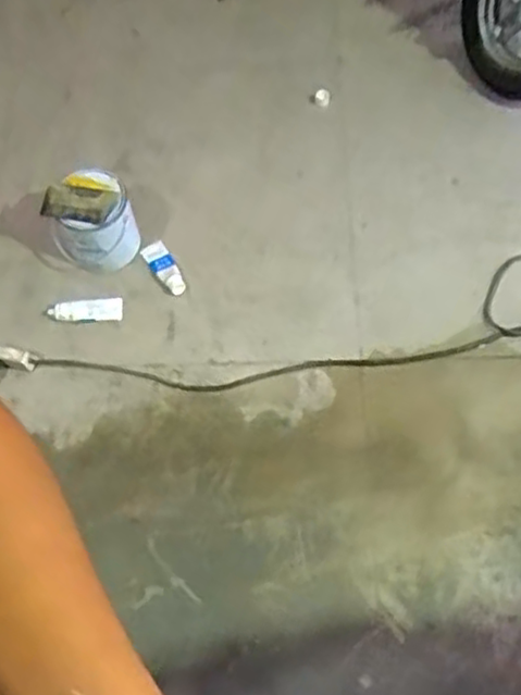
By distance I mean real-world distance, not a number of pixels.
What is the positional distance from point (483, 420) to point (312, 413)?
1.001ft

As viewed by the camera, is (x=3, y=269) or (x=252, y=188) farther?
(x=252, y=188)

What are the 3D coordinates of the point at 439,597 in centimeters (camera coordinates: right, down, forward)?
(29.2, 40.8, 121.7)

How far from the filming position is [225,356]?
1397mm

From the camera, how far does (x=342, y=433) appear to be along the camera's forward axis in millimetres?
1323

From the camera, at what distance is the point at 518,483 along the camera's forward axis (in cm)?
130.8

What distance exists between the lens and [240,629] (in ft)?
3.959

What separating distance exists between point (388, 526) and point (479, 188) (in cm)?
67.0

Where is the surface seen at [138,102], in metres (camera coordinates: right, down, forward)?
(-0.268, -0.533, 1.672)

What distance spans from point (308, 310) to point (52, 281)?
48.8cm

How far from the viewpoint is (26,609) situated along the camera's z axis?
0.347 meters

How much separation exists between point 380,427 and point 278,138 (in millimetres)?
685

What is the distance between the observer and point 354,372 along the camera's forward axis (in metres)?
1.358

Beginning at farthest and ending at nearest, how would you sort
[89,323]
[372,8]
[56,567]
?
[372,8] → [89,323] → [56,567]

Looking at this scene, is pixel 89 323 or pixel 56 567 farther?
pixel 89 323

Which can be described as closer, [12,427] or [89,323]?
[12,427]

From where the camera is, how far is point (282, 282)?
54.87 inches

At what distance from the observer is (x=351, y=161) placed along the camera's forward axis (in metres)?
1.524

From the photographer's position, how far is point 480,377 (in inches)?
54.30

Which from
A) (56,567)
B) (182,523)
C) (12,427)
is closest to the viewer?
(56,567)

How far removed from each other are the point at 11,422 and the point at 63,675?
142 mm

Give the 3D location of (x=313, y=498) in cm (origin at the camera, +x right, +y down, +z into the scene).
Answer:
(9.1, 26.1, 128.9)

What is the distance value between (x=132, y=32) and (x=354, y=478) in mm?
1080
